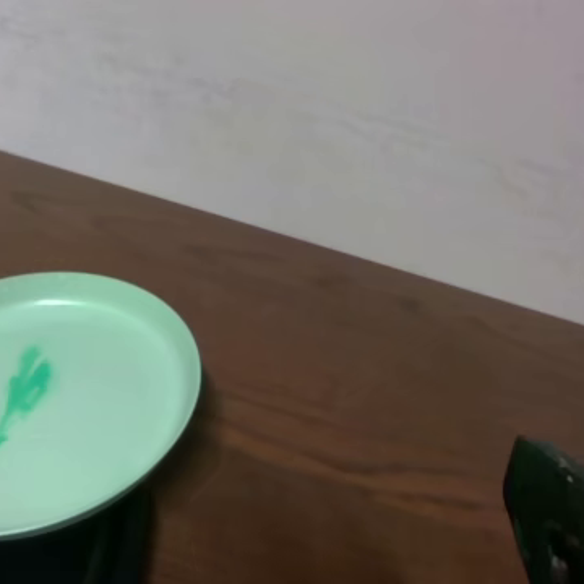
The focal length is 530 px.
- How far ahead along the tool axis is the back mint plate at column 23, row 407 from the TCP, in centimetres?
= 16.0
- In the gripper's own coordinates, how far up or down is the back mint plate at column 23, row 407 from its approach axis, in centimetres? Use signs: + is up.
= -10.6
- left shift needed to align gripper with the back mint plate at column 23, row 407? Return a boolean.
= true
